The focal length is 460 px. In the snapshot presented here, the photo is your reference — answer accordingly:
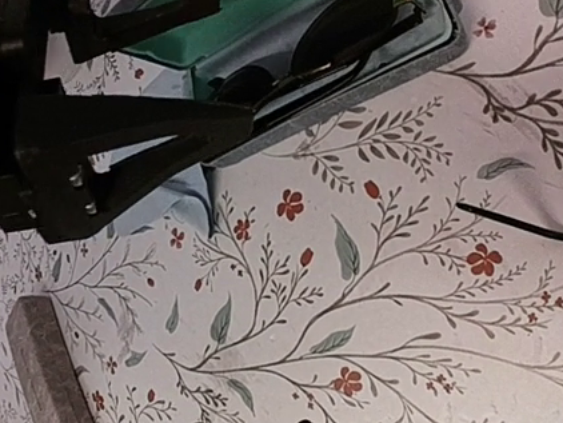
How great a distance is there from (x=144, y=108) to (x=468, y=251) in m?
0.140

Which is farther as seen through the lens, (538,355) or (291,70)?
(291,70)

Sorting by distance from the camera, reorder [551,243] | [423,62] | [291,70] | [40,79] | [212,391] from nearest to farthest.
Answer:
[40,79], [551,243], [423,62], [291,70], [212,391]

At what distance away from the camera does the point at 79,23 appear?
0.174 m

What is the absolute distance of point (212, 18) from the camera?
21.9 centimetres

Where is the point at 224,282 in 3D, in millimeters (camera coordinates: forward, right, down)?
(265, -33, 42)

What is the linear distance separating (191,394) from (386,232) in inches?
6.61

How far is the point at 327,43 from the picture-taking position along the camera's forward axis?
0.662 feet

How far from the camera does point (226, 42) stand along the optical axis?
243 mm

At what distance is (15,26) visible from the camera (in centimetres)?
12.3

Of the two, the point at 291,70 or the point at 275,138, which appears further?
the point at 275,138

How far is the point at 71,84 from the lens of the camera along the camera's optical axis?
41.0cm

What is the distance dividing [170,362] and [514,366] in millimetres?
217

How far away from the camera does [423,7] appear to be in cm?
18.4

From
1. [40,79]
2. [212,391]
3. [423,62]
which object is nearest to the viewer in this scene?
[40,79]

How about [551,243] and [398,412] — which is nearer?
[551,243]

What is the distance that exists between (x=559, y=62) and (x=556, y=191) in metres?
0.054

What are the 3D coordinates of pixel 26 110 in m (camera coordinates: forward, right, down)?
(0.113, -0.072, -0.029)

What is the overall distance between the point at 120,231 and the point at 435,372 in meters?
0.250

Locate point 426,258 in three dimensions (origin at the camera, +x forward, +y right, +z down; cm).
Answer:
(19.4, 6.4, 2.1)

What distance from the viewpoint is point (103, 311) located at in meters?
0.346

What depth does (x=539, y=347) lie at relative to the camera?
0.525ft

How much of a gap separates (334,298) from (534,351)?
99 millimetres
